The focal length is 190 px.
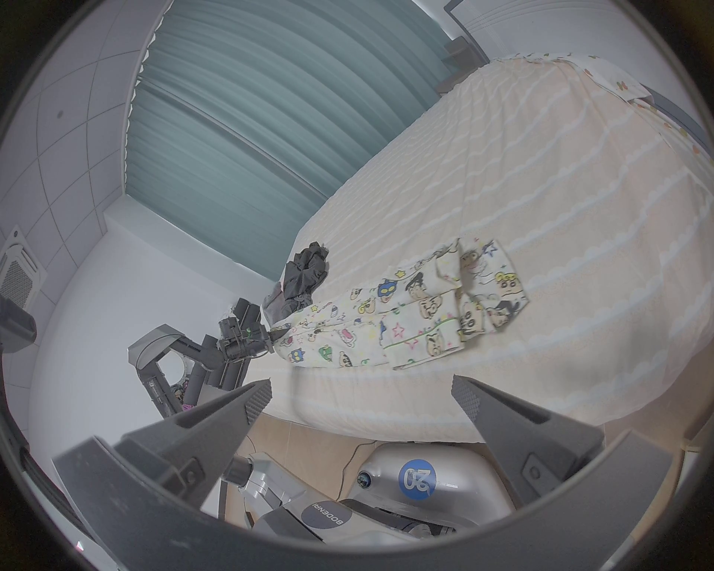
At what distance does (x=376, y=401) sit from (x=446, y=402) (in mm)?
130

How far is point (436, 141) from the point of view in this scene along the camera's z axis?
59.1cm

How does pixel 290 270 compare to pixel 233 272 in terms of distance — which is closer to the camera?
pixel 290 270

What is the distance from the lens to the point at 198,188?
1614 mm

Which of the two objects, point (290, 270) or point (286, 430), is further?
point (286, 430)

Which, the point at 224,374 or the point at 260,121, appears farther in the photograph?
the point at 224,374

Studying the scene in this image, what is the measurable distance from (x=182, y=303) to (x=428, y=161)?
2924mm

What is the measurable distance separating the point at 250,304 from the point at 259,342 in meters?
2.38

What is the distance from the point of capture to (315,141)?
1.37 metres

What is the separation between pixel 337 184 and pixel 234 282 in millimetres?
1937

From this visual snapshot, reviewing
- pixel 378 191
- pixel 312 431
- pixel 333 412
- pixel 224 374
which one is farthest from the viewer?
pixel 224 374

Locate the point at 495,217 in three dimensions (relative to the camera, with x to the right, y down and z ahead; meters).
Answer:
(0.253, -0.124, 0.292)

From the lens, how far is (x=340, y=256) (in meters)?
0.73

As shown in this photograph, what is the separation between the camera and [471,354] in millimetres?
230

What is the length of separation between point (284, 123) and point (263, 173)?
0.51m

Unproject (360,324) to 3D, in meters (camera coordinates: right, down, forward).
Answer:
(0.007, 0.079, 0.387)

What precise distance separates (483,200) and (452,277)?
7.99 inches

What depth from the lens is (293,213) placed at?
193.5 centimetres

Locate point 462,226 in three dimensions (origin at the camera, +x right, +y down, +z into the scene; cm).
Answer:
(21.0, -11.7, 34.2)

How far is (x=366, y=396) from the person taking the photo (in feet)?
1.09

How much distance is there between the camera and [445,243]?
362mm

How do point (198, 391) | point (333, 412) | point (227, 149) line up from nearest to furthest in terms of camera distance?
point (333, 412), point (227, 149), point (198, 391)

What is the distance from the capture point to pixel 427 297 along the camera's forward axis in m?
0.29
